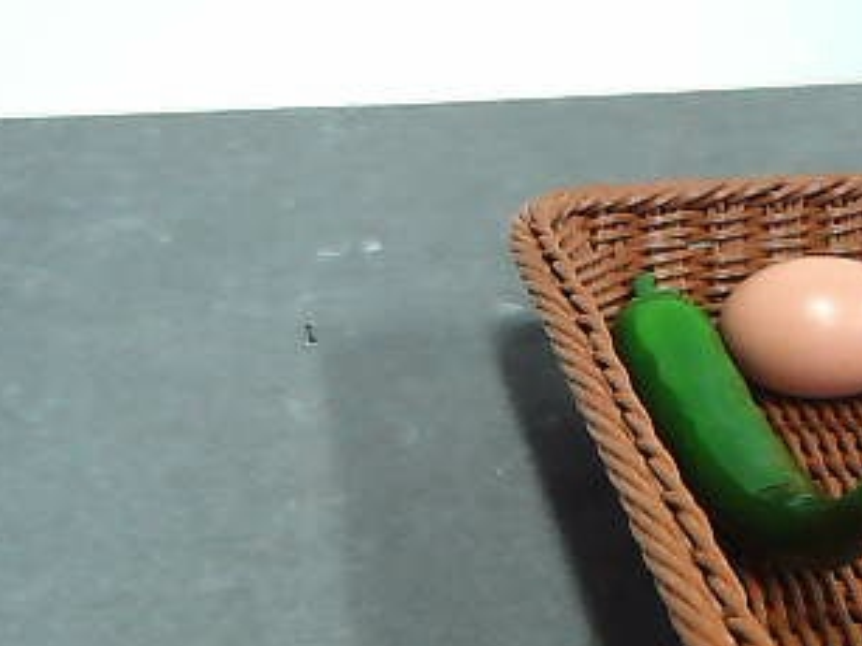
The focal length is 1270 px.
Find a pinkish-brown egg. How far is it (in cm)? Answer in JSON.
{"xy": [818, 327], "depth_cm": 37.9}
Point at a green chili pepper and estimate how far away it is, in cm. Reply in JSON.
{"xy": [737, 462], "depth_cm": 32.7}
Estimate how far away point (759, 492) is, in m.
0.316
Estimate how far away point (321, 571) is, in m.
0.350
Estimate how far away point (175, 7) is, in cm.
67.6
